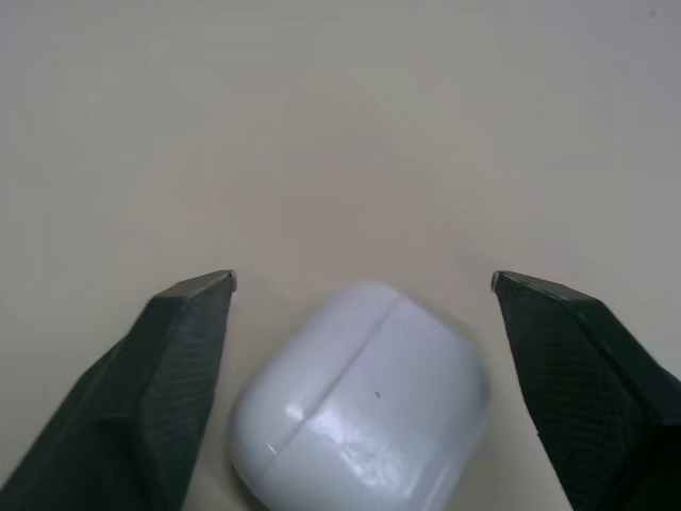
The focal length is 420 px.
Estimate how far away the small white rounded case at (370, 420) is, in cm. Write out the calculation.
Actual size ≈ 4.3 cm
Opposite edges: (268, 363), (462, 472)
Size in the image = sqrt((462 - 268)^2 + (472 - 363)^2) = 223 px
Distance from the camera = focal length * actual size / size in the image = 420 * 4.3 / 223 = 8.1 cm
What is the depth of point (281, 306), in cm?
10.5
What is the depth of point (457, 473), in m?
0.081
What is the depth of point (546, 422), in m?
0.074
